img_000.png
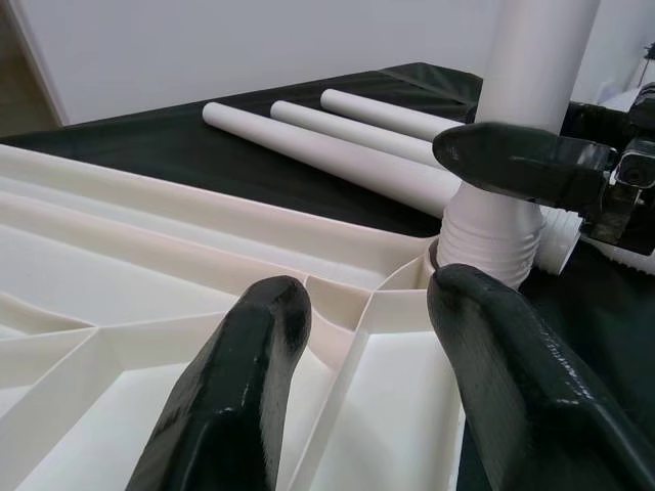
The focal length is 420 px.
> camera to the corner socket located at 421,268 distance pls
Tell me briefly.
234 millimeters.
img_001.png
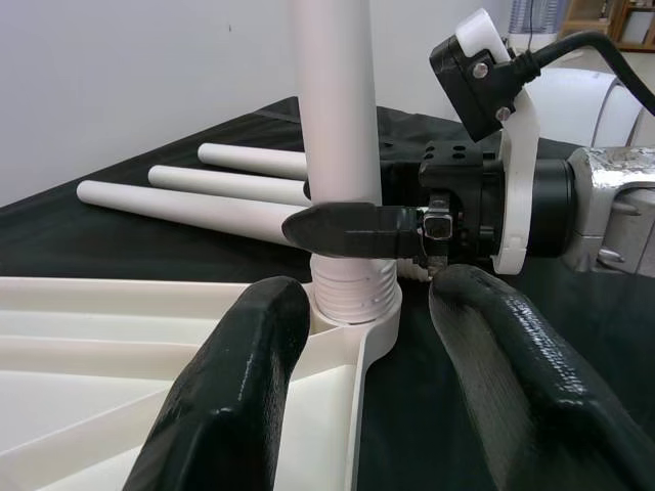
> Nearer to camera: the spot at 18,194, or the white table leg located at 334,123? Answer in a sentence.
That's the white table leg located at 334,123.
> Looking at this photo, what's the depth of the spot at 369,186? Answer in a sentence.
I'd estimate 204 millimeters.
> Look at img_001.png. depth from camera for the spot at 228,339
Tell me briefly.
Somewhere near 70 millimeters.
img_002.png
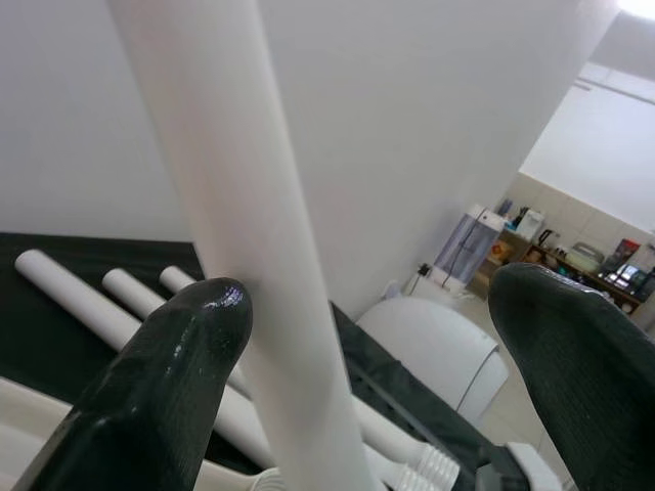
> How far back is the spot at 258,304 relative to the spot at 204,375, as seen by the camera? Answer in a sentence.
The spot at 258,304 is farther by 29 millimeters.
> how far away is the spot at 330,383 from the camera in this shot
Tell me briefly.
115 millimeters or so.
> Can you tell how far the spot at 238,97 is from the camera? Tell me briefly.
86 millimeters.
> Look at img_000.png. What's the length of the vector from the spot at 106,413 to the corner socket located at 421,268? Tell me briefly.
Approximately 169 millimeters.
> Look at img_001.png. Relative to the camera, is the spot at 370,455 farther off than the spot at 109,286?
no
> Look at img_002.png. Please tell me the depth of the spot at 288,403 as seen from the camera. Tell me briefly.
112 millimeters, roughly.
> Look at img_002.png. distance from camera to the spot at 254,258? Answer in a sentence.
I'd say 97 millimeters.
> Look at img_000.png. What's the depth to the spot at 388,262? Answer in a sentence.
The depth is 249 millimeters.
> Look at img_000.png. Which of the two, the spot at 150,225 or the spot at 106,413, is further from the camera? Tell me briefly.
The spot at 150,225.
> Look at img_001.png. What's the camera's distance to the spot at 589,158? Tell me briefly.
182 millimeters or so.
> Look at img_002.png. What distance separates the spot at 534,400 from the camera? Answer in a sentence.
The spot at 534,400 sits about 83 millimeters away.
